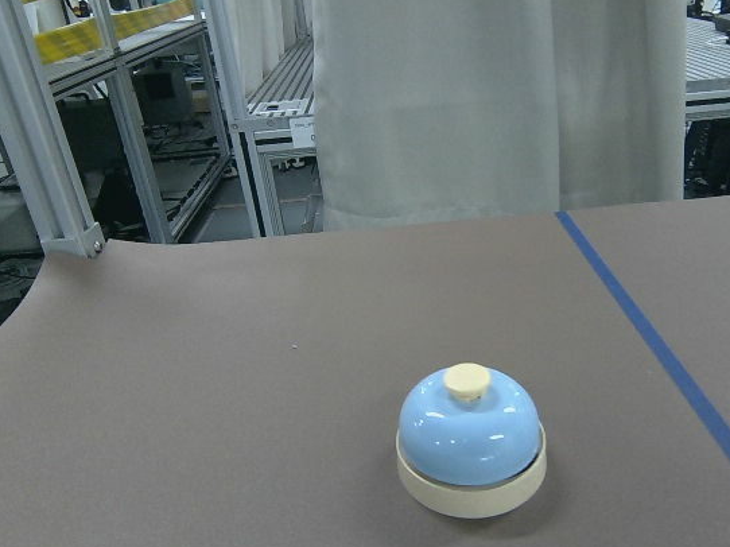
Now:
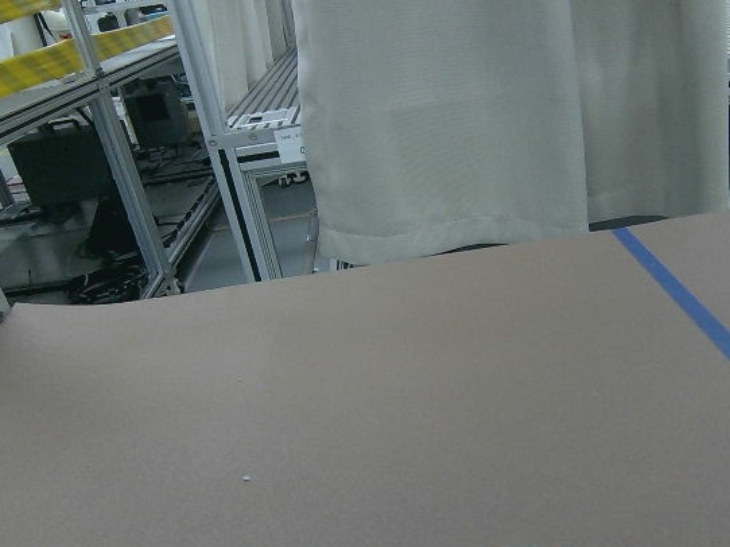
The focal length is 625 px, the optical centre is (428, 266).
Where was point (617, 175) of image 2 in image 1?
[588, 177]
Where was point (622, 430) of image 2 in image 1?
[534, 331]
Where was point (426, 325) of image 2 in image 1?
[413, 268]
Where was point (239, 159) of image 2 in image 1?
[256, 142]
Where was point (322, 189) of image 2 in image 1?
[328, 173]
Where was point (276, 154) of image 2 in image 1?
[290, 139]
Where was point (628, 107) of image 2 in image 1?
[600, 118]
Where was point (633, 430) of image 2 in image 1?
[540, 331]
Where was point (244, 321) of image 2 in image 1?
[281, 260]
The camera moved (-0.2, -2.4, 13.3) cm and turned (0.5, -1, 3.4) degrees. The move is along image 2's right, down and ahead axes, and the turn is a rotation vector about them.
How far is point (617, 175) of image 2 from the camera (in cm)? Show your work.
Match in image 1: (588, 177)
Lens distortion: small
Without the rotation = (588, 177) rotated by (-0.5, 1, -3.4) degrees = (594, 172)
Parallax in x = 594 − 617 = -23 px
Pixels from centre = 594 − 428 = 166 px
Depth = (focal length × move right − pixels from centre × move ahead) ÷ parallax = (625 × (-0.2) − 166 × 13.3) ÷ (-23) = (-125 − 2207.8) ÷ (-23) = -2332.8 ÷ (-23) = 101.4 cm
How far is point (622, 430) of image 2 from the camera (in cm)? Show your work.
Match in image 1: (534, 331)
Lens distortion: small
Without the rotation = (534, 331) rotated by (-0.5, 1, -3.4) degrees = (549, 330)
Parallax in y = 330 − 430 = -100 px
Pixels from centre = 330 − 266 = 64 px
Depth = (focal length × move down − pixels from centre × move ahead) ÷ parallax = (625 × (-2.4) − 64 × 13.3) ÷ (-100) = (-1500 − 851.2) ÷ (-100) = -2351.2 ÷ (-100) = 23.5 cm
